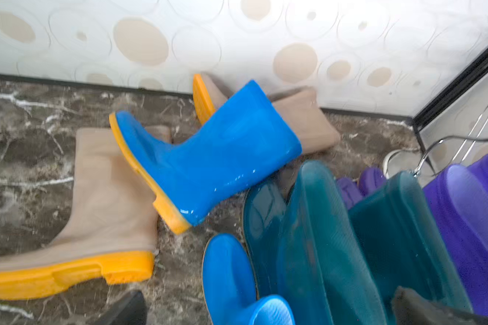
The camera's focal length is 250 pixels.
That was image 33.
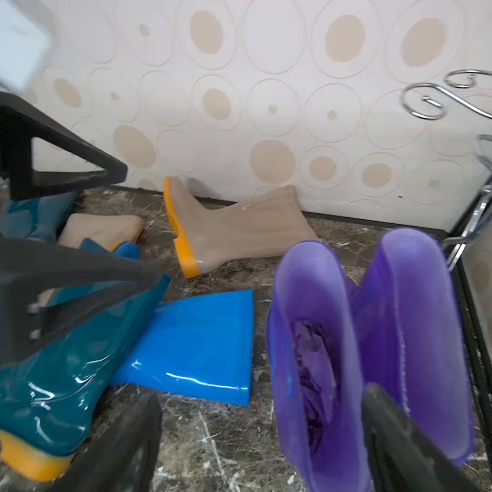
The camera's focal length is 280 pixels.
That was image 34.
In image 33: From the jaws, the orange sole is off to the left as seen in the photo.
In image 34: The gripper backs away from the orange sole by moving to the right.
